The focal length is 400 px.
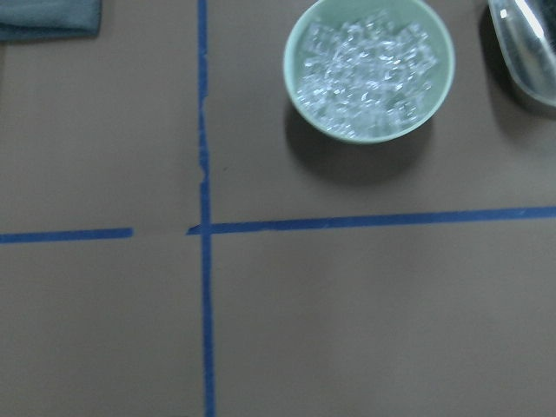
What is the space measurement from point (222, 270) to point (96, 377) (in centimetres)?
15.5

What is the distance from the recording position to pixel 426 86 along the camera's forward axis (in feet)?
1.106

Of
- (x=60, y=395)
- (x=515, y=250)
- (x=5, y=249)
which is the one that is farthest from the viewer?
(x=5, y=249)

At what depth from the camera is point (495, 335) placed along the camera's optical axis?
34.2 cm

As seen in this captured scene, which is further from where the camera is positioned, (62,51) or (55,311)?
(62,51)

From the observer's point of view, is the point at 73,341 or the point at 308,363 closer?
the point at 308,363

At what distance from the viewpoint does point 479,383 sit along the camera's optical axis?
33.8 cm

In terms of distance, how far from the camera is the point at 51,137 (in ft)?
1.352

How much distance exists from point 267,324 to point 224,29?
292mm

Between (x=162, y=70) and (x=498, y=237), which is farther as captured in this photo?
(x=162, y=70)

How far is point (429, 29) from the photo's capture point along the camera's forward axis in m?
0.335

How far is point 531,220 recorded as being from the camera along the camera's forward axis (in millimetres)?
350

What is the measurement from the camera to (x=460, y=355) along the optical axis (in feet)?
1.124

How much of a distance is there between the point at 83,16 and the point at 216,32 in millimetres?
138

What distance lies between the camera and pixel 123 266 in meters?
0.386

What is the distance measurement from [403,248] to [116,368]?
0.941ft

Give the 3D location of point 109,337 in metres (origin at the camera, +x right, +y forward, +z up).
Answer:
(-0.161, 0.379, -0.123)

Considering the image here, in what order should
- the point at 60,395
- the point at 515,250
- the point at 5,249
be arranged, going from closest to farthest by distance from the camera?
the point at 515,250 → the point at 60,395 → the point at 5,249

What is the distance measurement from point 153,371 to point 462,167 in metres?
0.338

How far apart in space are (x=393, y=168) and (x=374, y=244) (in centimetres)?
7.2

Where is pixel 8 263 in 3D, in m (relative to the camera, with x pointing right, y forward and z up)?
(-0.271, 0.400, -0.056)

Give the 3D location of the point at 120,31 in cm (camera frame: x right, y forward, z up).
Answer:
(-16.6, 41.9, 18.3)

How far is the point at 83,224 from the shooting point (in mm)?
396
